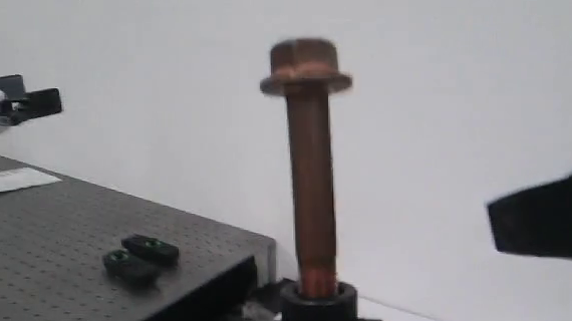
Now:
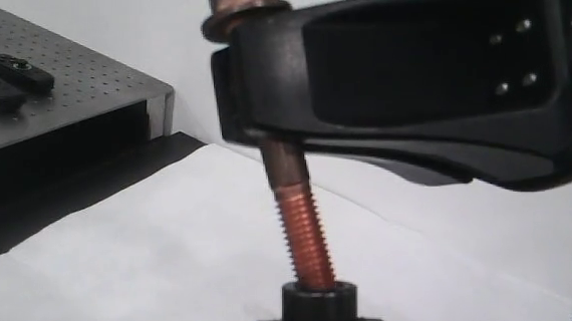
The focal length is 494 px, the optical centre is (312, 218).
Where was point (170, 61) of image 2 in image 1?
[270, 218]
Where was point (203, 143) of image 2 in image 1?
hidden
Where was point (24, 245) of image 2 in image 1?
out of view
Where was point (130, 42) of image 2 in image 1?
[236, 206]
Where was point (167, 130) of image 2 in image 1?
[272, 279]
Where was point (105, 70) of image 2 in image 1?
[216, 233]
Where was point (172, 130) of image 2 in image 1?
[277, 278]
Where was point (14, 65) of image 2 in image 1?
[146, 244]
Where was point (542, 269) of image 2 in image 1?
out of view
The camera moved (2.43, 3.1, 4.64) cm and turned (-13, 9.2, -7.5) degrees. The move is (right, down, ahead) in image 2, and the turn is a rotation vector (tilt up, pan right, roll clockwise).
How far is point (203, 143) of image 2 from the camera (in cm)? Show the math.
Same point in image 1: hidden, so can't triangulate
Depth ≈ 78.3 cm
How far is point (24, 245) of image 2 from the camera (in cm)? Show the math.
Same point in image 1: out of view, so can't triangulate
Depth ≈ 51.4 cm
